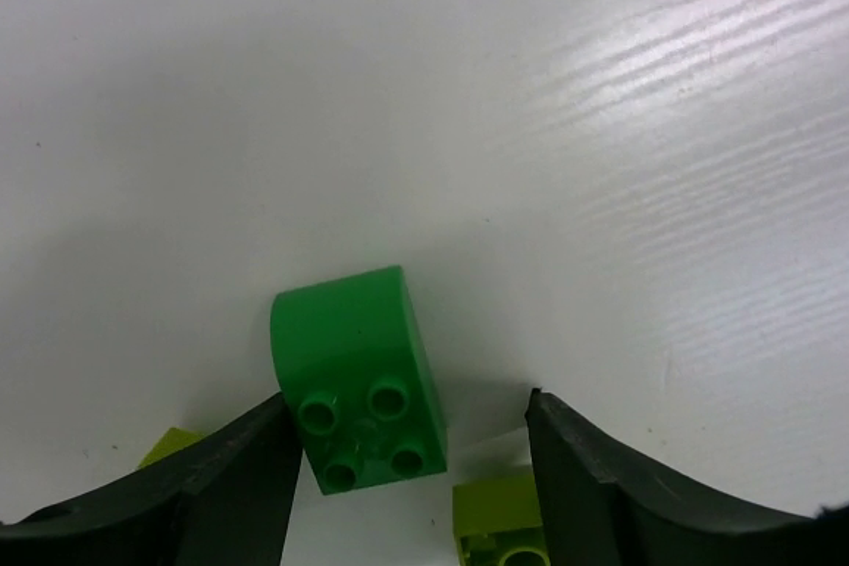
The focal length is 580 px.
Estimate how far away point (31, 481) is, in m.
0.159
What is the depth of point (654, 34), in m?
0.115
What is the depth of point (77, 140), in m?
0.124
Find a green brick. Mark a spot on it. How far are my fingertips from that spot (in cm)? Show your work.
Where the fingertips would meet: pixel (414, 406), depth: about 14.9 cm
Green brick: pixel (348, 352), depth: about 11.8 cm
Forward = object depth - fingertip depth = 11.8 - 14.9 = -3.1 cm
Right of the fingertips: about -1.2 cm
Down from the fingertips: about -1.5 cm
Total distance = sqrt(forward^2 + right^2 + down^2) = sqrt((-3.1)^2 + (-1.2)^2 + (-1.5)^2) = 3.6 cm
